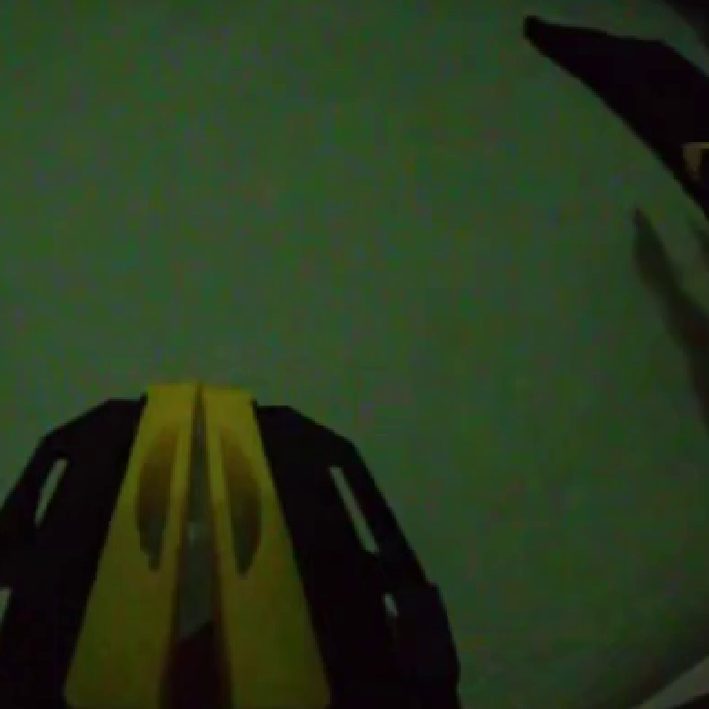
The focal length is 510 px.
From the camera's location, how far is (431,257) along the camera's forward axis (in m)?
0.369

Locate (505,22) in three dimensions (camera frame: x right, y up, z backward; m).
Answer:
(0.224, 0.434, -0.612)

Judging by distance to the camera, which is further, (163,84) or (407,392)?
(163,84)

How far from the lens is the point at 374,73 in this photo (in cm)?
48.5

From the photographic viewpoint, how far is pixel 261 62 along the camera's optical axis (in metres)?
0.472

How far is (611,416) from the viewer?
0.336 metres

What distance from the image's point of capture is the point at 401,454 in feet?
0.964

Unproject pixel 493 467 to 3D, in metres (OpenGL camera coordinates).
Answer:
(0.084, -0.064, -0.301)

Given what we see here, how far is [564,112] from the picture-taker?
1.671 ft

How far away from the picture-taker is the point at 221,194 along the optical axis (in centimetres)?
37.0

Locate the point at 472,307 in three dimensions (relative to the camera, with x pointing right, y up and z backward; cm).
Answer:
(8.2, 3.3, -35.4)

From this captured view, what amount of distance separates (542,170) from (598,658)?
0.382 meters

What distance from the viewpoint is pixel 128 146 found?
1.261 ft

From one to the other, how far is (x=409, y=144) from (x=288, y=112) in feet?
0.353

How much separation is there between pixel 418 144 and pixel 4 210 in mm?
347

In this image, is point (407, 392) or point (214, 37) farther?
point (214, 37)

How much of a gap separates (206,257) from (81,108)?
0.767ft

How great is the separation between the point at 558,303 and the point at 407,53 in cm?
32.8

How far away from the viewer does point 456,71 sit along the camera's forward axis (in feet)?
1.677

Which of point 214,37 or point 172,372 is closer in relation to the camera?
point 172,372

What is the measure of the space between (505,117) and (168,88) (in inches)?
12.65
